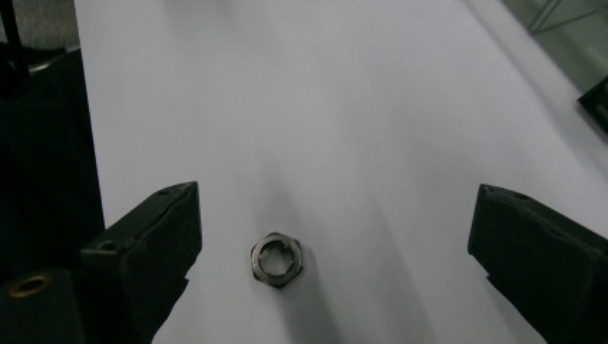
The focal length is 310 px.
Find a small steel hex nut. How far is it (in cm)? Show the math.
Location: (277, 281)
Endpoints: (258, 279), (297, 241)
Size in the image = sqrt((297 - 258)^2 + (279 - 241)^2) = 54 px
Physical size ≈ 2.1 cm
Distance = focal length * physical size / size in the image = 310 * 2.1 / 54 = 12.1 cm
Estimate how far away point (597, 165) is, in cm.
14.0
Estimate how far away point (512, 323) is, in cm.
12.0
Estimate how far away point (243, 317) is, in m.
0.13
